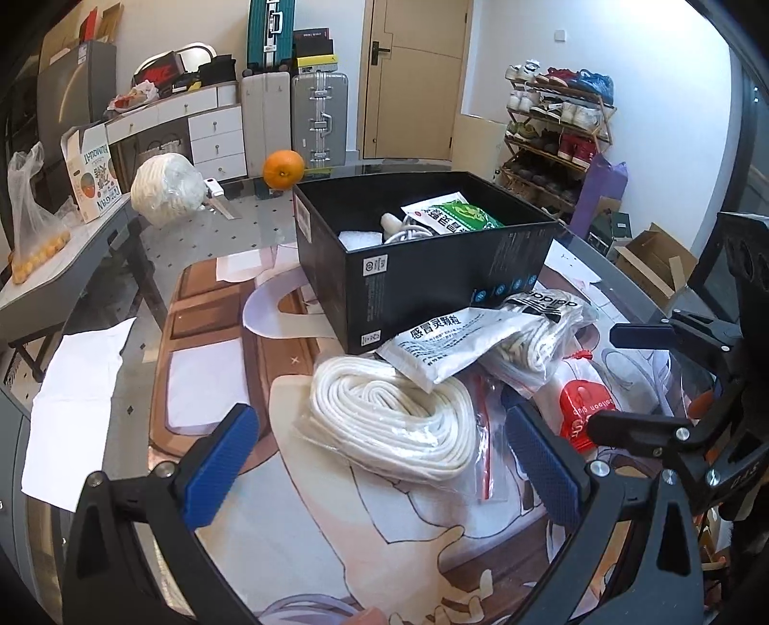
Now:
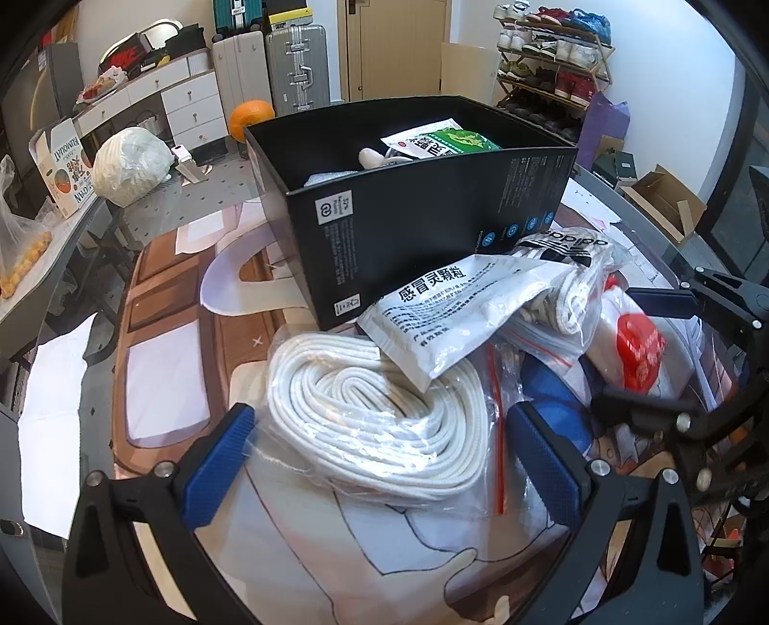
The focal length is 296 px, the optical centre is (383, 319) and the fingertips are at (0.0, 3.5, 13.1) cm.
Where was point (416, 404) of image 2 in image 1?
[421, 410]
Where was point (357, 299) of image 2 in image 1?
[378, 334]
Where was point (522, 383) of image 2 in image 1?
[501, 402]
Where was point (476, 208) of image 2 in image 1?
[471, 272]
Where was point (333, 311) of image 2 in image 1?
[359, 341]
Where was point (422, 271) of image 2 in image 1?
[428, 317]
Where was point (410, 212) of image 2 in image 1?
[424, 272]
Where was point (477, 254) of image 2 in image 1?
[471, 307]
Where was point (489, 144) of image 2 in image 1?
[487, 218]
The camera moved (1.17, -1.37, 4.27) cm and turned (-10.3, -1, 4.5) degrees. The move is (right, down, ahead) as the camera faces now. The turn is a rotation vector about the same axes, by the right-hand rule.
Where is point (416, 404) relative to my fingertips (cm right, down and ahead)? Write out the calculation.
Same point in image 1: (421, 410)
Lens distortion: small
With the camera's turn undone = (421, 410) rotated by (10.3, 1, -4.5) degrees = (430, 351)
Parallax in y = 351 − 404 = -53 px
Pixels from centre = 351 − 319 = 32 px
Depth = (focal length × move down − pixels from centre × move ahead) / parallax = (296 × (-1.37) − 32 × 4.27) / (-53) = (-405.52 − 136.64) / (-53) = -542.16 / (-53) = 10.2 cm
Right of the camera = (x − centre x) × depth / focal length = (416 − 383) × 10.2 / 296 = 1.1 cm
Down from the camera = (y − centre y) × depth / focal length = (404 − 319) × 10.2 / 296 = 2.9 cm
From the fingertips = (right, down, depth) − fingertips = (1.1, 2.9, 10.2) − (0.0, 3.5, 13.1) = (1.1, -0.6, -2.9) cm
Between the fingers? maybe
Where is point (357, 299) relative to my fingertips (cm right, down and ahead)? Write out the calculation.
Same point in image 1: (378, 334)
Lens distortion: small
With the camera's turn undone = (378, 334) rotated by (10.3, 1, -4.5) degrees = (382, 281)
Parallax in x = 382 − 357 = 25 px
Pixels from centre = 382 − 383 = -1 px
Depth = (focal length × move right − pixels from centre × move ahead) / parallax = (296 × 1.17 − (-1) × 4.27) / 25 = (346.32 − (-4.27)) / 25 = 350.59 / 25 = 14.0 cm
Right of the camera = (x − centre x) × depth / focal length = (357 − 383) × 14.0 / 296 = -1.2 cm
Down from the camera = (y − centre y) × depth / focal length = (299 − 319) × 14.0 / 296 = -0.9 cm
From the fingertips = (right, down, depth) − fingertips = (-1.2, -0.9, 14.0) − (0.0, 3.5, 13.1) = (-1.2, -4.4, 0.9) cm
Between the fingers? no
